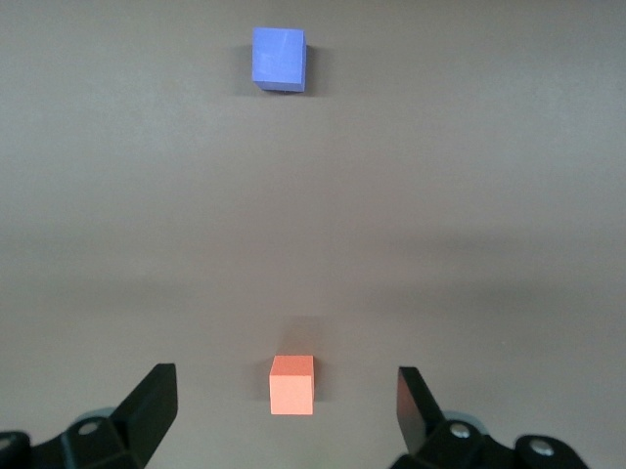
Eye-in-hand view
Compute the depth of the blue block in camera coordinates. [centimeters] Looks like 44.4 cm.
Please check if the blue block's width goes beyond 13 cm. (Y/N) N
